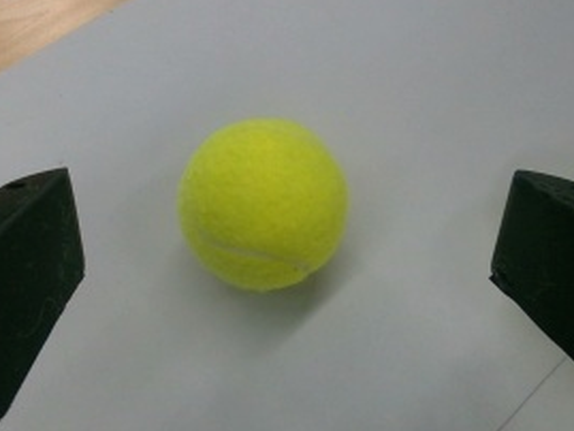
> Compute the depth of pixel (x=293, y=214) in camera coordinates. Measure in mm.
156 millimeters
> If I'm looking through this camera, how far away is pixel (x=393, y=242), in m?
0.215 meters
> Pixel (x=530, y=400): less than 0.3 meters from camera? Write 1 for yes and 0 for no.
1
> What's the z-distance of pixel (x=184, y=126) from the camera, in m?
0.241 meters
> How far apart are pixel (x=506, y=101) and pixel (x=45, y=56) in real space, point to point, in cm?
25.9 centimeters
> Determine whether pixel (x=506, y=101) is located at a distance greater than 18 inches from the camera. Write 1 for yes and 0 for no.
0
